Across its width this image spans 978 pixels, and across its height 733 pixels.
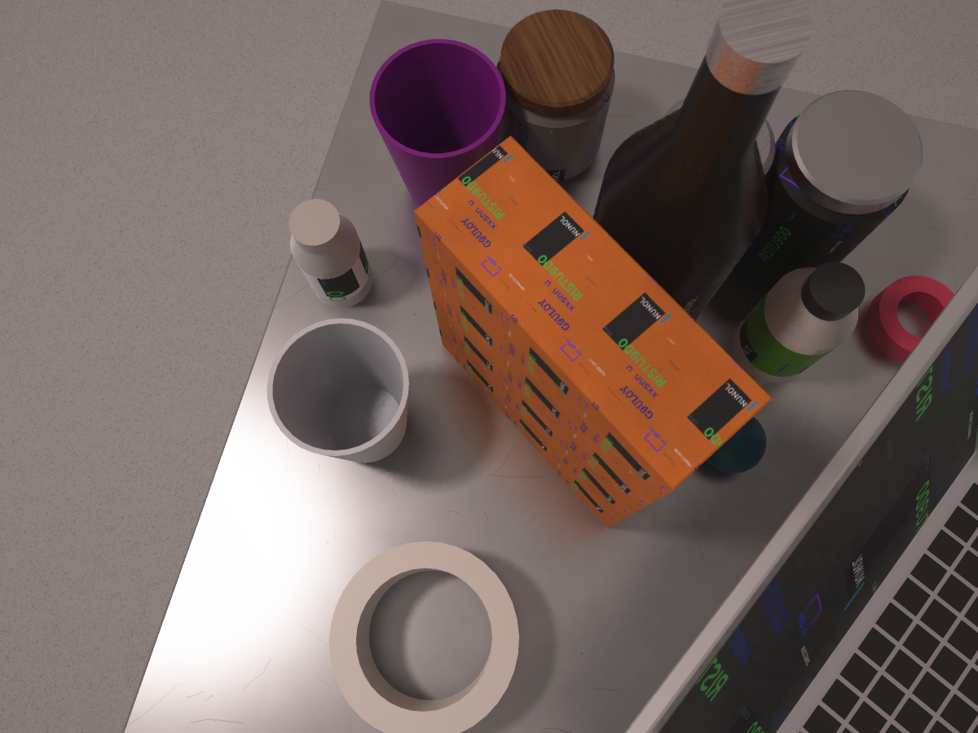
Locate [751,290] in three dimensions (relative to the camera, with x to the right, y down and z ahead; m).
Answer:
(0.181, -0.052, 0.556)

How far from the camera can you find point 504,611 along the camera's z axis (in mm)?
455

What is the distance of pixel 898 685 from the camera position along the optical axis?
0.476 meters

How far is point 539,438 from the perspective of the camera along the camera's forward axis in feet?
1.608

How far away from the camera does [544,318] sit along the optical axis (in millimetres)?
340

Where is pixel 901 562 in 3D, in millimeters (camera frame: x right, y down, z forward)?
(253, 120, 495)

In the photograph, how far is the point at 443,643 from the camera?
496mm

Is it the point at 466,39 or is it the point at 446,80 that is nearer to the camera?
the point at 446,80

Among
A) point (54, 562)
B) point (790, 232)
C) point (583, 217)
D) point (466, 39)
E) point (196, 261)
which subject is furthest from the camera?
point (196, 261)

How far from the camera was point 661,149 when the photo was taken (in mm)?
330

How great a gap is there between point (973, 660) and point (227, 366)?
1158mm

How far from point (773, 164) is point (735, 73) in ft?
0.705

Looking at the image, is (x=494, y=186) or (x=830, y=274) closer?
(x=494, y=186)

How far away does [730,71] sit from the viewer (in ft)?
0.875

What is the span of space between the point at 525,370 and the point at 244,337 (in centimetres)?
107.7

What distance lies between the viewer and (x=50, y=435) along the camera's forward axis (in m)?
1.334

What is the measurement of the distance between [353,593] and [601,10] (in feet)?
4.560
